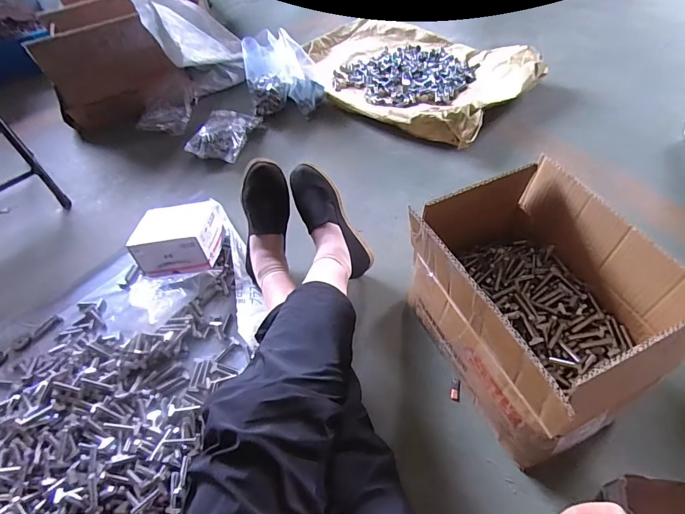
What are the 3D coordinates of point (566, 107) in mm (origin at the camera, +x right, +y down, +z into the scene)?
(636, -423, 1117)

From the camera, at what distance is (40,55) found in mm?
1148

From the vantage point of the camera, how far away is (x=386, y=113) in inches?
44.31

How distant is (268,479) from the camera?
374 mm

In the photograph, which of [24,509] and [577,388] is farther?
[24,509]

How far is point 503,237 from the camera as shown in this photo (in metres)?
0.75

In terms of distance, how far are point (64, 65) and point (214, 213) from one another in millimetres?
715

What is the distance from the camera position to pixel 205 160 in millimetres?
1149

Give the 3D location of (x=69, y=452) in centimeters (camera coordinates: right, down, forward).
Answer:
(-42.9, 30.9, 65.7)

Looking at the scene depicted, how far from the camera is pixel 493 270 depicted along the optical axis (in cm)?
67.4

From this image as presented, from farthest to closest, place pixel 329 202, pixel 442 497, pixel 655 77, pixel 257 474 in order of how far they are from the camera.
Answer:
pixel 655 77 > pixel 329 202 > pixel 442 497 > pixel 257 474

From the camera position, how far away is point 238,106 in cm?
135.5

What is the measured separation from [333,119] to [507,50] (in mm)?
577

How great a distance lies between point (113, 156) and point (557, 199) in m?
1.22

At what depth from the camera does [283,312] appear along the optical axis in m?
0.60

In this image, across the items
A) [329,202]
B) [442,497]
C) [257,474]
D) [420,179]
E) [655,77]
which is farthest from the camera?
[655,77]

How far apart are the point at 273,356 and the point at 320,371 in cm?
6.3

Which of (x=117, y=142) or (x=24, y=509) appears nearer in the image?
(x=24, y=509)

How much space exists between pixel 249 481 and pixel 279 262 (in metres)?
0.45

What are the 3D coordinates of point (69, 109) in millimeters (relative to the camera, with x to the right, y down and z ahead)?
(-802, -435, 1235)

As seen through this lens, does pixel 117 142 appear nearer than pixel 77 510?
No

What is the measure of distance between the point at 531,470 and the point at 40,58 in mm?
1513

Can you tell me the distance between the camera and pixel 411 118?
1.07m
